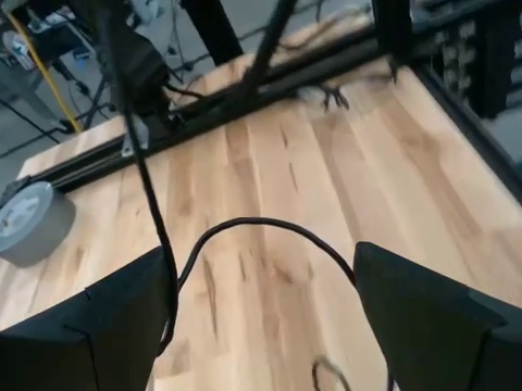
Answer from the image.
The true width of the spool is 12.7 cm.
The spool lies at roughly 53.4 cm from the camera.
